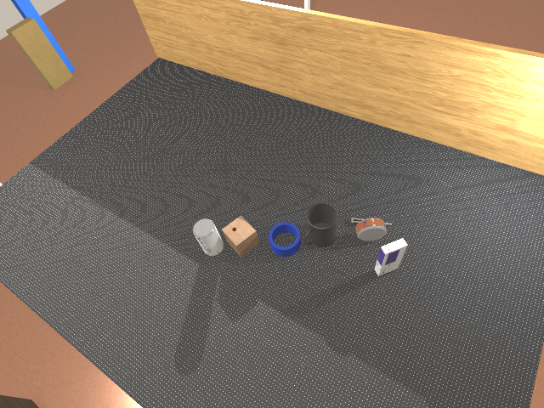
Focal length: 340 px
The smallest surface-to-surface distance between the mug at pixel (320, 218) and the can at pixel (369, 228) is 5.7cm.
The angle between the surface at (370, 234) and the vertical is 0°.
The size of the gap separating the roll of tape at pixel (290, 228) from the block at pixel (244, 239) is 3.4cm.
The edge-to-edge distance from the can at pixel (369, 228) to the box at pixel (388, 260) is 7.3cm.
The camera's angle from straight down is 35°.
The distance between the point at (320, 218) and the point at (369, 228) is 15.9cm.
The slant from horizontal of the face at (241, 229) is 0°.
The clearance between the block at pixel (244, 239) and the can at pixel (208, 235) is 1.2cm.
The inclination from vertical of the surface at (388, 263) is 0°.
